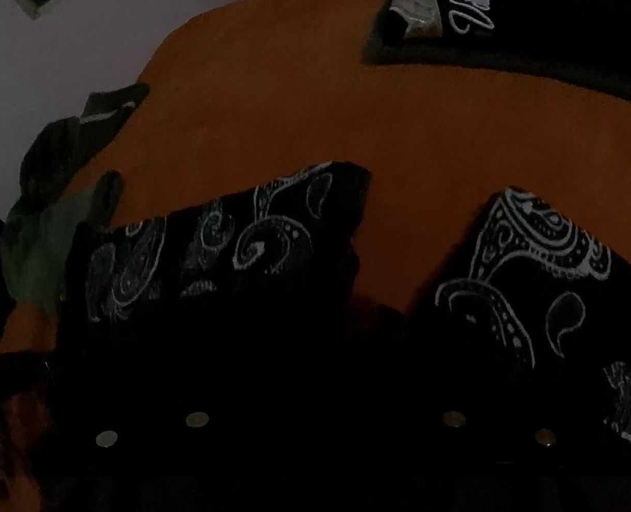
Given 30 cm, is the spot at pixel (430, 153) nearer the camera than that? yes
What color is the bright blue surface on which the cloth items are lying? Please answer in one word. Orange
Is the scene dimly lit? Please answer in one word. Yes
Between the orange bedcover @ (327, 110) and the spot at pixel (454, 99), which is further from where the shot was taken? orange bedcover @ (327, 110)
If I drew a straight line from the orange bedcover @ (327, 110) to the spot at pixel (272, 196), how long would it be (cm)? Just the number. 8.6
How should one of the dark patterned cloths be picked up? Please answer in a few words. Pinch a raised fabric edge gently.
